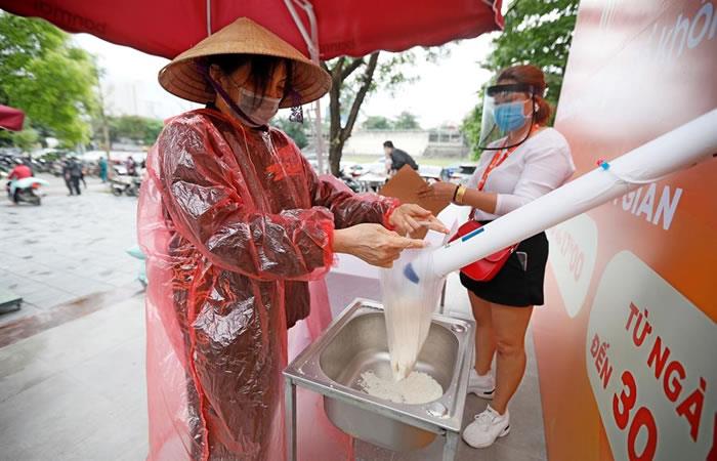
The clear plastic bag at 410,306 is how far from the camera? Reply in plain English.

The depth is 0.99 m.

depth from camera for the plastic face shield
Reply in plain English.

The camera is 1.25 m from the plastic face shield.

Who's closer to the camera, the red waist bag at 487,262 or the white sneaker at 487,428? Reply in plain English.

Pretty sure it's the red waist bag.

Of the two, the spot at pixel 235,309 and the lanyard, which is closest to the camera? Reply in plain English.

the spot at pixel 235,309

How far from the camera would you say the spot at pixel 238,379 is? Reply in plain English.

The camera is 0.99 m from the spot at pixel 238,379.

